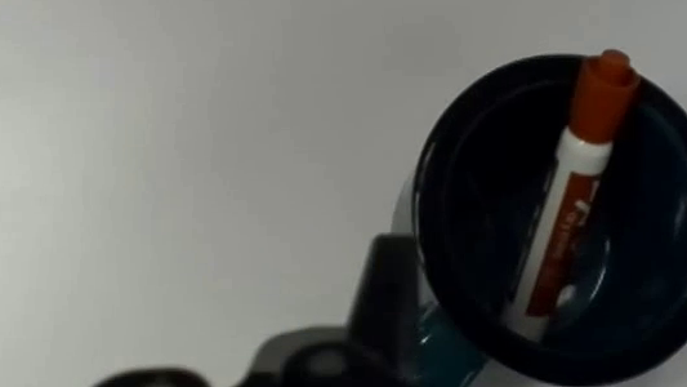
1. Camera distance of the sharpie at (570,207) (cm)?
31.0 centimeters, roughly.
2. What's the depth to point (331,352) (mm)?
It's roughly 119 millimeters from the lens.
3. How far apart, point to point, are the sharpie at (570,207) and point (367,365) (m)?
About 0.207 meters apart.
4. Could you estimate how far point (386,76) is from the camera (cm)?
The camera is 38.1 centimeters from point (386,76).
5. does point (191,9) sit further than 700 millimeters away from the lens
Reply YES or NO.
NO
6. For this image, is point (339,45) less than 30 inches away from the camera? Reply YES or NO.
YES
